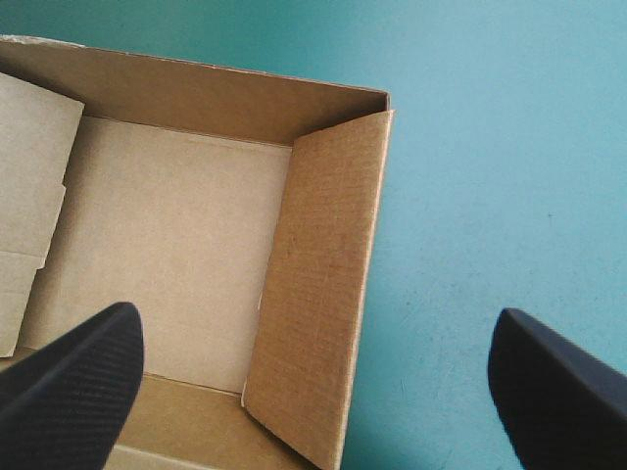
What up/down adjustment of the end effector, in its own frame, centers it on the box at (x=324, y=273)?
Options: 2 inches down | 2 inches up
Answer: 2 inches down
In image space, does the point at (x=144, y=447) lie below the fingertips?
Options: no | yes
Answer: yes
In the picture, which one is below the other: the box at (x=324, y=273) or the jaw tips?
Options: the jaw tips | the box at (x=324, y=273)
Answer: the jaw tips
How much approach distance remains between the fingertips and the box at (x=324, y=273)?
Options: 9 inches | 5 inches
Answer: 5 inches
